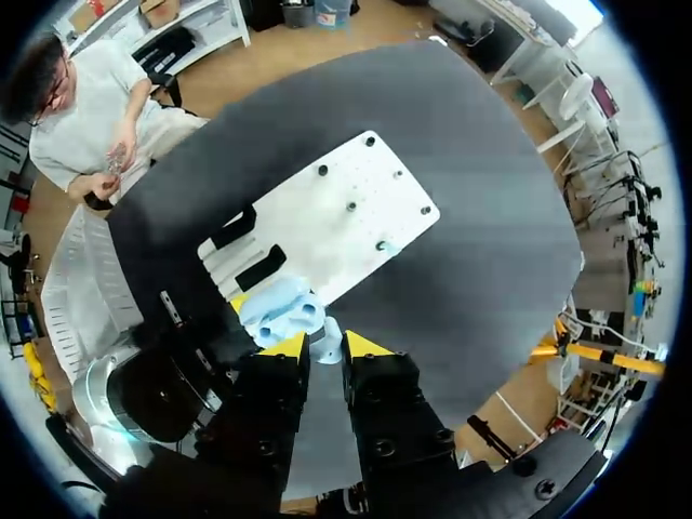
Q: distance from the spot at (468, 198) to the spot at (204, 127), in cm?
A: 43.8
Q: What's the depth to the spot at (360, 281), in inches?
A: 11.1
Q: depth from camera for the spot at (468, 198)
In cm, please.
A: 30.1
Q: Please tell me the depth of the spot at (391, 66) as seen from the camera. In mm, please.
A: 320
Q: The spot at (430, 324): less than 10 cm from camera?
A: no
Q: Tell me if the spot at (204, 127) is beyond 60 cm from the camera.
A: no
